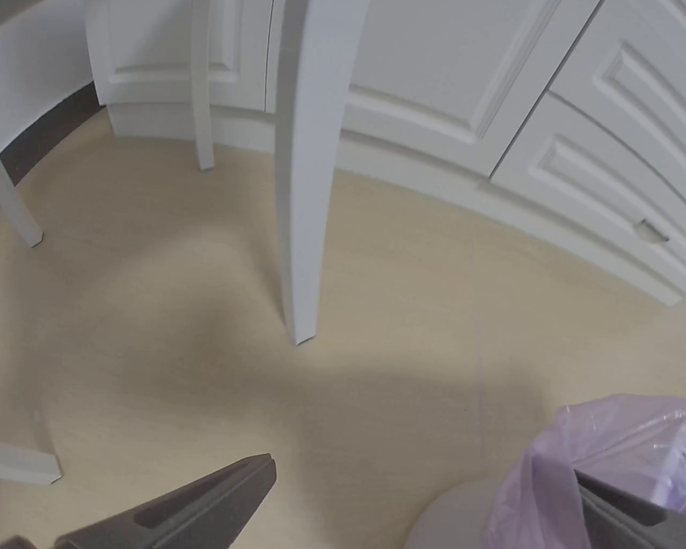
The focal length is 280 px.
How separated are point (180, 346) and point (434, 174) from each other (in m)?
0.47

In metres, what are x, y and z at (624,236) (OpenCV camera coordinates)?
(0.590, -0.114, 0.413)

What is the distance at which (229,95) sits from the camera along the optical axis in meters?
0.44

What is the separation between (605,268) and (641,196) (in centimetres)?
23.7

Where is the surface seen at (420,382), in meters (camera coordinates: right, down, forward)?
(0.087, 0.124, 0.296)

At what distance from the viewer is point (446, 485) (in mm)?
223

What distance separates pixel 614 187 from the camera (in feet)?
1.17

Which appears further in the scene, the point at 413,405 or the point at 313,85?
the point at 413,405

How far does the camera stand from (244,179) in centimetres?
47.7

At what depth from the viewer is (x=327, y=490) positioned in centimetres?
21.7

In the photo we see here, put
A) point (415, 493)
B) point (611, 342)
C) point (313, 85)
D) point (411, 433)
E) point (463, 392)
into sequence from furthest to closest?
point (611, 342)
point (463, 392)
point (411, 433)
point (415, 493)
point (313, 85)

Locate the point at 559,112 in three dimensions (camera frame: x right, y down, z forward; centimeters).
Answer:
(30.8, -26.5, 31.9)

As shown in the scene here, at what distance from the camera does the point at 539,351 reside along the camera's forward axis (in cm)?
34.2

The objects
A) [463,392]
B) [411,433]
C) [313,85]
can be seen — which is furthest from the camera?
[463,392]

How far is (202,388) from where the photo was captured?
0.27 meters

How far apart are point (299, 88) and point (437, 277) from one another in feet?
1.12

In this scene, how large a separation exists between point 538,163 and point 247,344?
0.52 m

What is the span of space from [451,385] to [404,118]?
401 millimetres

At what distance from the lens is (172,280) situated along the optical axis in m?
0.34

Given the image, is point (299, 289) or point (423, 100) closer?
point (299, 289)

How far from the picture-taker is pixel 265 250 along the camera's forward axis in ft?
1.27

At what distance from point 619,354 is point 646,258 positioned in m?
0.28
